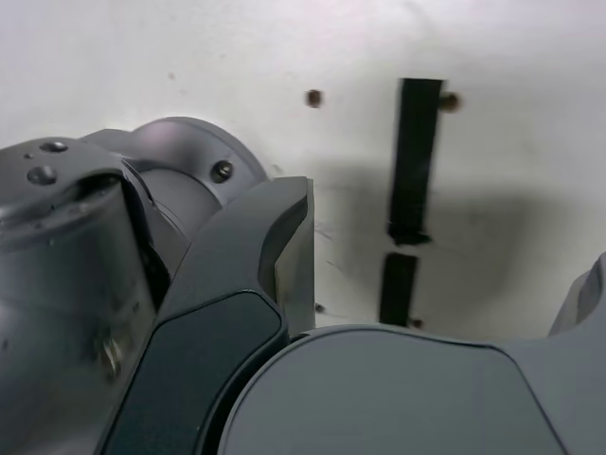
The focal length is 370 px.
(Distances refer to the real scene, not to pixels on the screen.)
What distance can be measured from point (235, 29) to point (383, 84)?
76 mm

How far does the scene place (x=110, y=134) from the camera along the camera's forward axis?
0.709 feet

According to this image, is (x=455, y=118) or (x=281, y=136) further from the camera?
(x=281, y=136)

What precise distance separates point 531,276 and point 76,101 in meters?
0.284

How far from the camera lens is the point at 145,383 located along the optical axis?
62 millimetres

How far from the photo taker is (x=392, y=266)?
224 mm

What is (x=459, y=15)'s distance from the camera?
0.154 meters

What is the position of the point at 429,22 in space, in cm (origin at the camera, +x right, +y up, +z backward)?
(5.6, 8.8, -15.8)

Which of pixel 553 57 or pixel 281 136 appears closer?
pixel 553 57

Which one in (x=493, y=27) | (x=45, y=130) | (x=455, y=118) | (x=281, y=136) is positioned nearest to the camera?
(x=493, y=27)

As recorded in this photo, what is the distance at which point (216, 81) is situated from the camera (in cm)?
19.4

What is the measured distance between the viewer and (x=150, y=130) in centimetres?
20.4

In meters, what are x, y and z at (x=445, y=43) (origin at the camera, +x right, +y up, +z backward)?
(0.064, 0.081, -0.160)

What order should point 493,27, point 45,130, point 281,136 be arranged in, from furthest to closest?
1. point 45,130
2. point 281,136
3. point 493,27

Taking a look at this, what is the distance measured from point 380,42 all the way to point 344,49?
0.017 meters

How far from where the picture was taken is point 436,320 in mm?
235

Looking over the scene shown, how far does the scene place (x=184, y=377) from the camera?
62 mm

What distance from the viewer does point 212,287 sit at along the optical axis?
7.7cm

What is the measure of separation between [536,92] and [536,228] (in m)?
0.070

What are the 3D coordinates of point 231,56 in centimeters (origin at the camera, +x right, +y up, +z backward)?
(-3.5, 8.6, -18.5)

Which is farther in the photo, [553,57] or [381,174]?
[381,174]

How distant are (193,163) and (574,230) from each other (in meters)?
0.202

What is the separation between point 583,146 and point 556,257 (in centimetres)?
6.1
